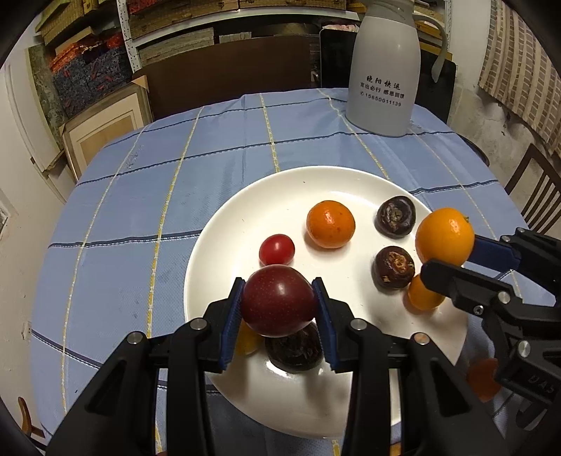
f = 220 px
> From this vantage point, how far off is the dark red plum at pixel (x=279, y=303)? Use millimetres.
Around 90 mm
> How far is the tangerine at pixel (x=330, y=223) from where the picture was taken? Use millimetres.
Around 178 mm
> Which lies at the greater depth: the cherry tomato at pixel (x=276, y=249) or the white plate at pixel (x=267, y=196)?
The white plate
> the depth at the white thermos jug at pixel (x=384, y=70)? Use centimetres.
Around 25 cm
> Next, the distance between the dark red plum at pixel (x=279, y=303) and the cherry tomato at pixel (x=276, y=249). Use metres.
Around 0.09 m
